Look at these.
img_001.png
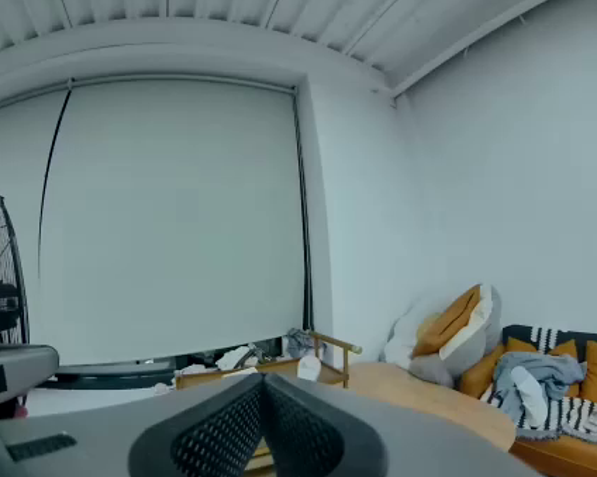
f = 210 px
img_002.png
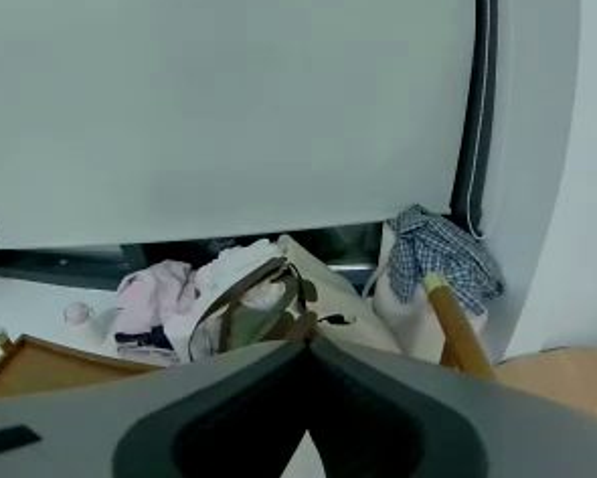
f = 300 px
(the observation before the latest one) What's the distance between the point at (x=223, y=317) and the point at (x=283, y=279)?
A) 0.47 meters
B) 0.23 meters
A
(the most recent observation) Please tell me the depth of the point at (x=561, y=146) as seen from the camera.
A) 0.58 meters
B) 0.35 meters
B
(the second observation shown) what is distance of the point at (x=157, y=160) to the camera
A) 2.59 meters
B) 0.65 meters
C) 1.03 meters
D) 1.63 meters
B
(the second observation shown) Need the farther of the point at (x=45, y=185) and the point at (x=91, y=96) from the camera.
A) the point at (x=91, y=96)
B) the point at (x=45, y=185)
B
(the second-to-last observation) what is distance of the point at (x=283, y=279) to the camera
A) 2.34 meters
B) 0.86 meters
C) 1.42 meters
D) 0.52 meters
C
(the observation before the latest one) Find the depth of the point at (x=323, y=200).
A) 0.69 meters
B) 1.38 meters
B
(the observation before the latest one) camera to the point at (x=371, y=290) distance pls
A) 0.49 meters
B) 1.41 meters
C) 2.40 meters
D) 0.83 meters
B
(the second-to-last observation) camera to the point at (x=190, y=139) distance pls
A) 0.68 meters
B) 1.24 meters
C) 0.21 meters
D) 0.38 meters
B
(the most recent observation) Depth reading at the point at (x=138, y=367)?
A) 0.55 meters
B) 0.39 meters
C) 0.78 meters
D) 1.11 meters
B
